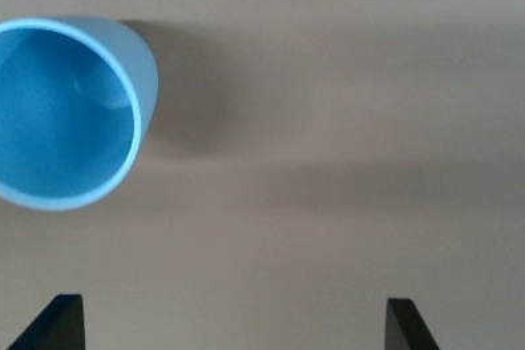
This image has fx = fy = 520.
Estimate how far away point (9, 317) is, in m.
0.353
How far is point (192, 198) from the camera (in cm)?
33.2
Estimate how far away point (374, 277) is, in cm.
35.5
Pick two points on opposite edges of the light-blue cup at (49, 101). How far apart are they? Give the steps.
Real size ~ 8.2 cm
Opposite edges: (49, 19), (49, 209)
Size in pixels = 209 - 19 = 190 px
